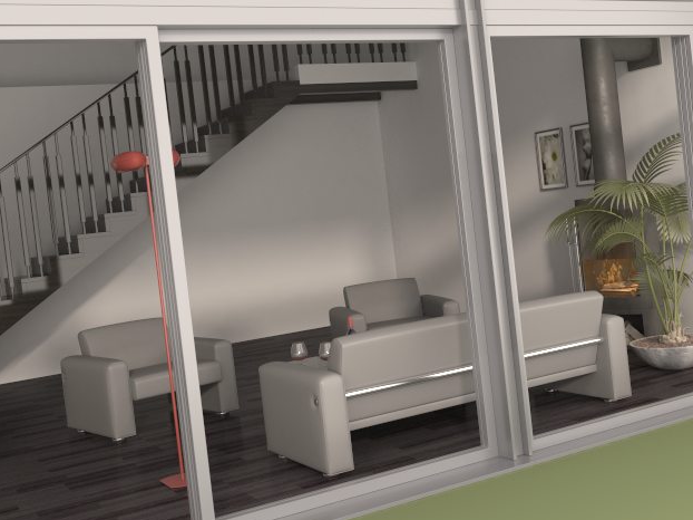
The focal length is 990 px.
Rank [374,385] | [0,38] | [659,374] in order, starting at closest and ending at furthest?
[0,38] → [374,385] → [659,374]

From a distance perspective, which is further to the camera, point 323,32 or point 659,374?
point 659,374

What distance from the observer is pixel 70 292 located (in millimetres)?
10681

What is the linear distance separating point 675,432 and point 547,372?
3.06 ft

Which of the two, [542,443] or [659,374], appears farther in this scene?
[659,374]

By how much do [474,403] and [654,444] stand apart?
5.65 ft

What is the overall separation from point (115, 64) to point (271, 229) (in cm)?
271

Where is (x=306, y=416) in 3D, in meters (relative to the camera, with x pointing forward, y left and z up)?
(5.21, 0.20, -0.82)

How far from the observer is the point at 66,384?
23.7 feet

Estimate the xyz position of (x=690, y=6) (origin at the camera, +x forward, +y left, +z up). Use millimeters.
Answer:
(5612, -2013, 1486)

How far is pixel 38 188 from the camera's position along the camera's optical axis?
1054 cm

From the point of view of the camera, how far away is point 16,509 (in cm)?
536

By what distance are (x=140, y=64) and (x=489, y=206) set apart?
1830 mm

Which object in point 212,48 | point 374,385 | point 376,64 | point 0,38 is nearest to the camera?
point 0,38

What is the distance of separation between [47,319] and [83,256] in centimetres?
120

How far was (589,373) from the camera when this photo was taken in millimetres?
6124

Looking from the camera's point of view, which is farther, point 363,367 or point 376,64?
point 376,64

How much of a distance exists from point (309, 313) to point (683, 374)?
5.98 metres

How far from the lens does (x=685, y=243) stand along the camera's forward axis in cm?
804

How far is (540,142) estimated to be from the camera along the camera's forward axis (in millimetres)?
9548

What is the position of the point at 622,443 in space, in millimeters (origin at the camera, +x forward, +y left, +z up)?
(5074, -1435, -955)

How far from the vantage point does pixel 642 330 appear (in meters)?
8.18

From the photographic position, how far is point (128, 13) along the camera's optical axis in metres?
4.14
